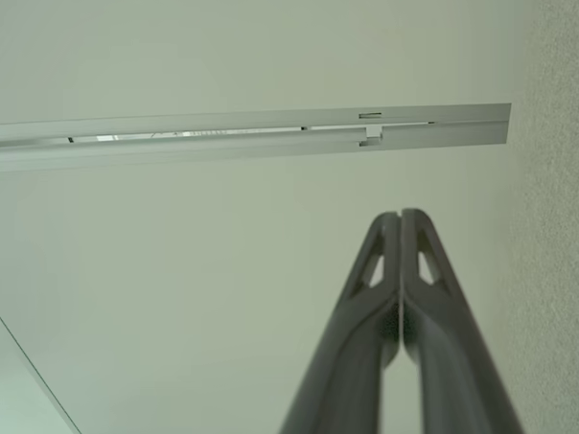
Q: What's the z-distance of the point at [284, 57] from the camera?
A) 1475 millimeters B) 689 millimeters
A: B
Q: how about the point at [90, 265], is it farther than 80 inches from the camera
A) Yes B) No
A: B
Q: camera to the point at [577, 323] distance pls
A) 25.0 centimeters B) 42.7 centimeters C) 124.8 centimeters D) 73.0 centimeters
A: A
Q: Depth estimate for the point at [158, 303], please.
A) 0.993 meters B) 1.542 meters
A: A
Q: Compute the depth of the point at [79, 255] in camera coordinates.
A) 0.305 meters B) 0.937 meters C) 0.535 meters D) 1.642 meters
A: B
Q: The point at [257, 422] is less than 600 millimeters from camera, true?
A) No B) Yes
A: A
